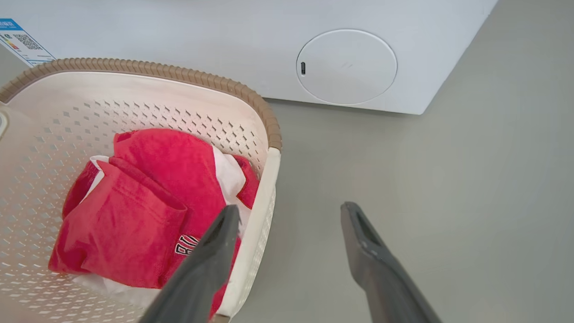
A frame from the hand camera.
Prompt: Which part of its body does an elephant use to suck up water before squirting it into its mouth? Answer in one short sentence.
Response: An elephant uses its trunk.

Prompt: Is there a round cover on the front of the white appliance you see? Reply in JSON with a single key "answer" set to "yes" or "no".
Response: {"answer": "yes"}

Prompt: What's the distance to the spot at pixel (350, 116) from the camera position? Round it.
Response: 39 cm

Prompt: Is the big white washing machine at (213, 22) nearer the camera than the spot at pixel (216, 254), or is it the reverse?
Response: the spot at pixel (216, 254)

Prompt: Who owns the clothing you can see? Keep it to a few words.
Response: Can't tell from the photo.

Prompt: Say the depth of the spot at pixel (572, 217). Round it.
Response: 31 cm

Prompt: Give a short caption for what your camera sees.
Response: Red clothes in a laundry basket

